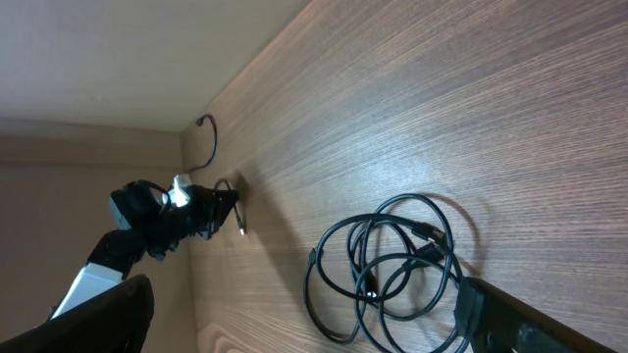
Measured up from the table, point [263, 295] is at 0 cm.
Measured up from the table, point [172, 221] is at 15 cm.
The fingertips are 26 cm off the table.
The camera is 31 cm above the table.
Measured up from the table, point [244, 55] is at 2 cm.
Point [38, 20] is 33 cm above the table.
